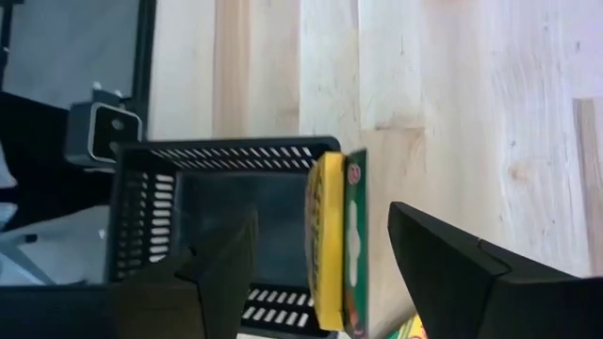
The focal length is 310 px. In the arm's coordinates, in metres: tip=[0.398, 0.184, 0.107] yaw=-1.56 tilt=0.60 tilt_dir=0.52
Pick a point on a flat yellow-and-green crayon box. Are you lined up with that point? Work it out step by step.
Flat yellow-and-green crayon box: pixel (335, 239)
Where the gripper would land, going straight down: (339, 221)
Gap right in the picture: about -0.002 m
Gap up in the picture: about -0.007 m
Picture right, in the arm's axes = (cos(yaw), sin(yaw)) = (cos(-1.56), sin(-1.56)) = (0.011, -1.000)
Picture up, in the arm's axes = (-sin(yaw), cos(yaw)) = (1.000, 0.011)
Move = gap right * picture right + gap up * picture up = -0.002 * (0.011, -1.000) + (-0.007) * (1.000, 0.011) = (-0.007, 0.002) m
Goal = tip + move = (0.398, 0.184) + (-0.007, 0.002) = (0.391, 0.186) m
Distance to move = sqrt((-0.007)^2 + 0.002^2) = 0.007 m
Lined up (within 0.02 m)? 0.007 < 0.02, so yes
